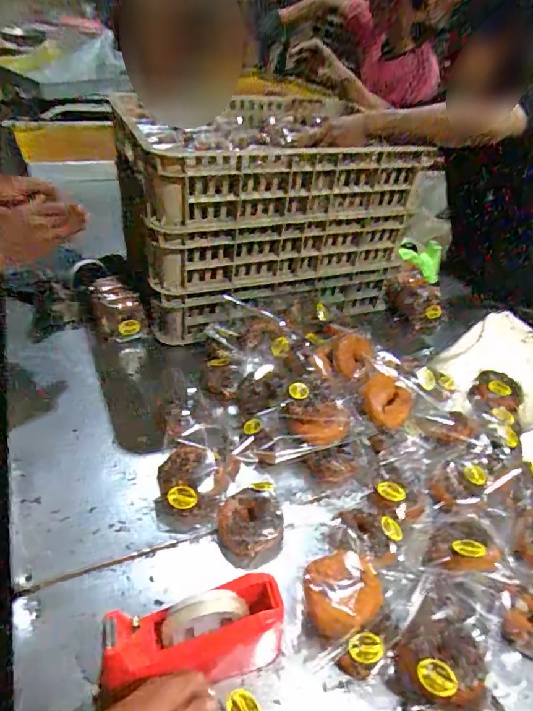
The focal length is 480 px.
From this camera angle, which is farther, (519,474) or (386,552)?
(519,474)

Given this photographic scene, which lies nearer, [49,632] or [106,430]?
[49,632]

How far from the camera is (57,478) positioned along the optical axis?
769 millimetres

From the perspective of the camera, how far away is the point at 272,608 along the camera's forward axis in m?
0.535

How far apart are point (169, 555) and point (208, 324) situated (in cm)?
49.6

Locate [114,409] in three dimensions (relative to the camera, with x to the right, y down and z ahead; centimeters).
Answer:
(-28.8, 10.2, 91.0)

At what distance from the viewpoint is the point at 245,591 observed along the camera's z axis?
0.549 m

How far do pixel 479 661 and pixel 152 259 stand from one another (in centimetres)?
84.0

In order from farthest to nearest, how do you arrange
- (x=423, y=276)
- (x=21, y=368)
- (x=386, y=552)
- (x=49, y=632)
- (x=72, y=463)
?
(x=423, y=276), (x=21, y=368), (x=72, y=463), (x=386, y=552), (x=49, y=632)

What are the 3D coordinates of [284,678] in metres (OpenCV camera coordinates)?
(0.022, 0.387, 0.575)

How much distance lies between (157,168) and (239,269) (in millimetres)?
252

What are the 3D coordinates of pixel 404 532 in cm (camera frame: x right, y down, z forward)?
(20.5, 26.2, 71.3)

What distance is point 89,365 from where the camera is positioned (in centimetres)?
102.5

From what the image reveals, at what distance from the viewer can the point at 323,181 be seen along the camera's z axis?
3.125 feet

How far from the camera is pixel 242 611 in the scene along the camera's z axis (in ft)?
1.747

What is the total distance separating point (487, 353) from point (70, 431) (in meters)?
0.968

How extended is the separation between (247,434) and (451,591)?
0.375 m

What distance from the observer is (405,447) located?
0.829 metres

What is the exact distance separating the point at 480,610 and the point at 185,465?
447mm

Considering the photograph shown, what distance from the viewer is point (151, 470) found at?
30.45 inches

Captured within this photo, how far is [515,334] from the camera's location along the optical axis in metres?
1.257

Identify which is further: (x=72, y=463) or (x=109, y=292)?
(x=109, y=292)

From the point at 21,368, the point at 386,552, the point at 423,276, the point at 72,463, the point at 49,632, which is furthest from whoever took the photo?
the point at 423,276
